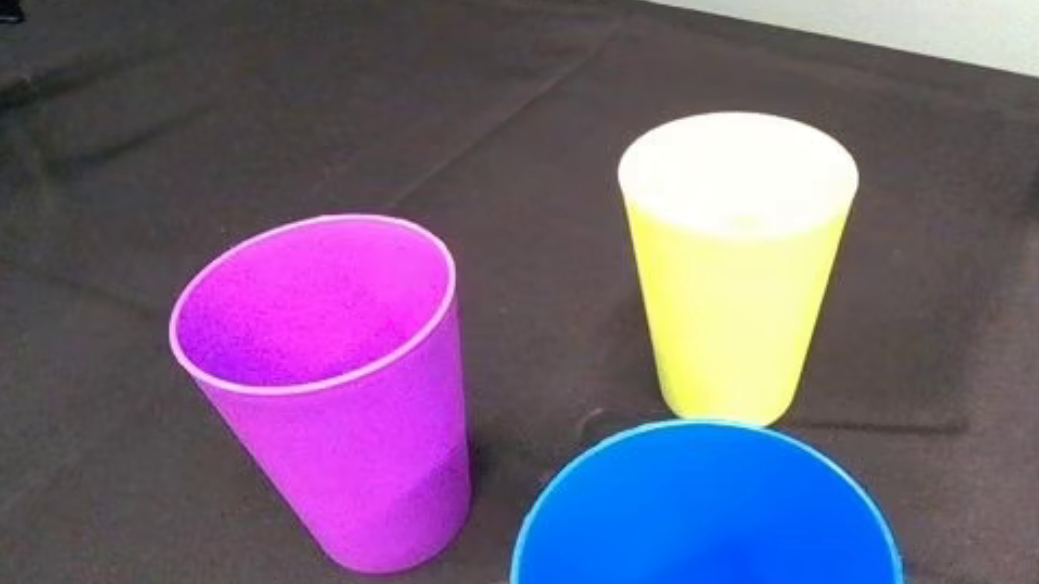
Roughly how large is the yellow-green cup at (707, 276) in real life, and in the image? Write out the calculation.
Real size ≈ 9.2 cm
Edge pixels: (669, 405), (756, 114)
Apparent size = √((756 - 669)² + (405 - 114)²) = 304 px
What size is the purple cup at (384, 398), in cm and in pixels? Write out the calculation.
Real size ≈ 9.0 cm
Edge pixels: (258, 234), (467, 506)
Apparent size = √((467 - 258)² + (506 - 234)²) = 343 px
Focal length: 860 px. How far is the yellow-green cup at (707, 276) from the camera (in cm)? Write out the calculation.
Distance = focal length × real size / apparent size = 860 × 9.2 / 304 = 26.0 cm
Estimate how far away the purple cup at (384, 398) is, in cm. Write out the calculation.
Distance = focal length × real size / apparent size = 860 × 9.0 / 343 = 22.6 cm
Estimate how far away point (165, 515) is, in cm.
25.1
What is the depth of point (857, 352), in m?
0.296
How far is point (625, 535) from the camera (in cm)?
17.3
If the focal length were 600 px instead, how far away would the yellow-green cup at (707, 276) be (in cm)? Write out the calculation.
Distance = focal length × real size / apparent size = 600 × 9.2 / 304 = 18.2 cm
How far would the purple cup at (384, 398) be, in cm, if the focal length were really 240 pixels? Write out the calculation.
Distance = focal length × real size / apparent size = 240 × 9.0 / 343 = 6.3 cm
